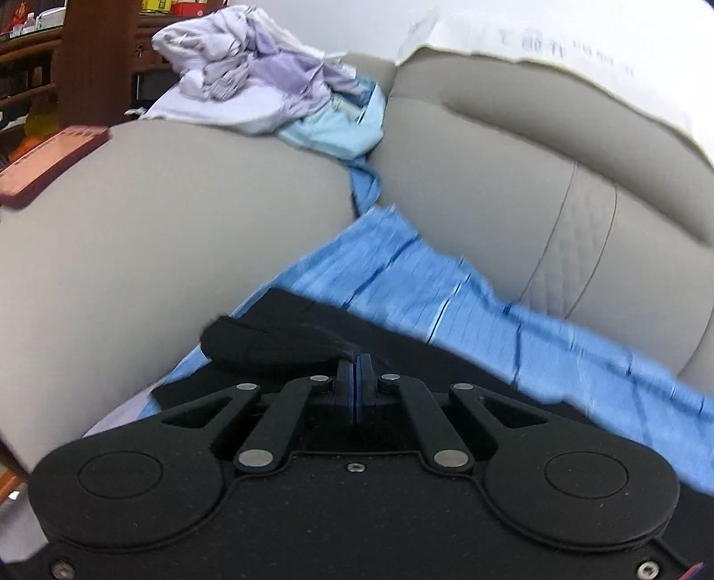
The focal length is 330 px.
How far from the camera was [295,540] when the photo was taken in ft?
0.129

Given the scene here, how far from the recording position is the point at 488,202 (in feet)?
1.458

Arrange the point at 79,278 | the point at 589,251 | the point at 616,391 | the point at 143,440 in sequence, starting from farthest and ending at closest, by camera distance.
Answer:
the point at 589,251
the point at 616,391
the point at 79,278
the point at 143,440

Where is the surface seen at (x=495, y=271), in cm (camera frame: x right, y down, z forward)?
(20.0, -1.6, 45.4)

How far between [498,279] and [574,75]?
1.159 feet

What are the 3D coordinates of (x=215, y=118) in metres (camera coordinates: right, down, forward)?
(-0.181, -0.211, 0.363)

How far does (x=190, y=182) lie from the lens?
30.9 cm

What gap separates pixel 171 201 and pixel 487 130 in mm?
446

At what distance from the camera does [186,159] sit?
31.7 centimetres

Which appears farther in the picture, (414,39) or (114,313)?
(414,39)

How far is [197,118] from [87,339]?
305mm

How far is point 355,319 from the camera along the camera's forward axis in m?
0.332

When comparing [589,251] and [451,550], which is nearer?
[451,550]

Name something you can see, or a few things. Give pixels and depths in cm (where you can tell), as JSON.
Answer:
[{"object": "sofa", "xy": [178, 232], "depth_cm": 28.6}, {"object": "pants", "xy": [285, 338]}, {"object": "blue checked sheet", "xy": [446, 285], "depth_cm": 44.7}]

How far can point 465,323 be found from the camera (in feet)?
1.287

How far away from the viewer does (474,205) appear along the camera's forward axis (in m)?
0.454

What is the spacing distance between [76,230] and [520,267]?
0.529m

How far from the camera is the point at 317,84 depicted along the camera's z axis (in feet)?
1.547
